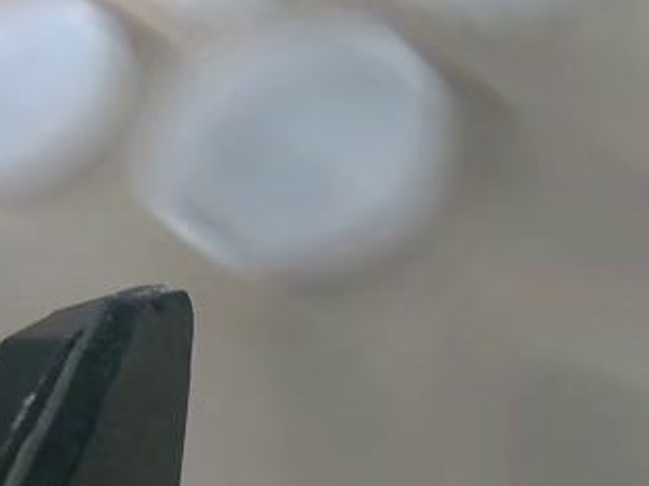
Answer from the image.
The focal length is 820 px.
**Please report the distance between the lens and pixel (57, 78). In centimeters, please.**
approximately 23.2 cm

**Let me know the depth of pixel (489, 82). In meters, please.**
approximately 0.174 m

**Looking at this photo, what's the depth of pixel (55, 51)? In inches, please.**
approximately 9.4 in

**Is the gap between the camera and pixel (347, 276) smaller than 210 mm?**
yep

